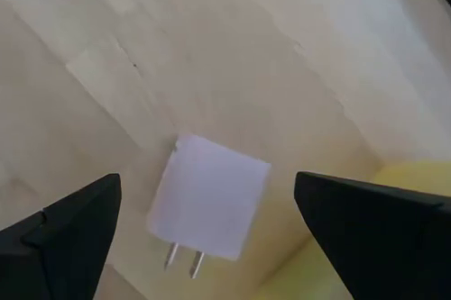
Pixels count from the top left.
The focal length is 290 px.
The plug located at x=208, y=196: still ahead of the fingertips after they advance 0.07 m in the direction they face? Answer yes or no. no
Check whether the end effector's approach axis comes within 0.05 m of the plug located at x=208, y=196. Answer yes or no. yes
